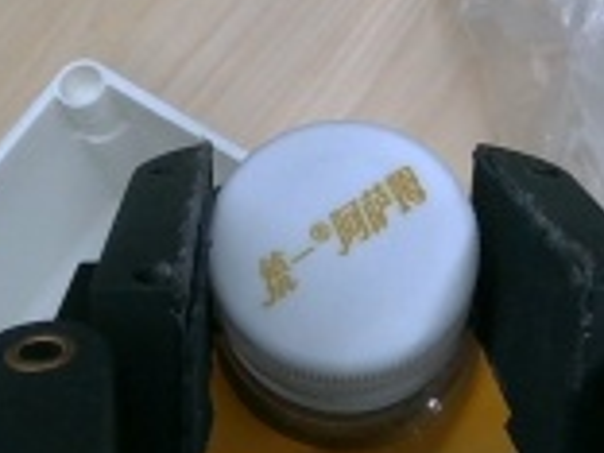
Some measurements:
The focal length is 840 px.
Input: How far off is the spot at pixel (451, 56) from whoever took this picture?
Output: 374 millimeters.
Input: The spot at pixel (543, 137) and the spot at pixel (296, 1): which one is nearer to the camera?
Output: The spot at pixel (543, 137).
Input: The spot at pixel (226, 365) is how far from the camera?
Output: 100 millimeters.
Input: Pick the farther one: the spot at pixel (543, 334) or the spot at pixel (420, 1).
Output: The spot at pixel (420, 1).
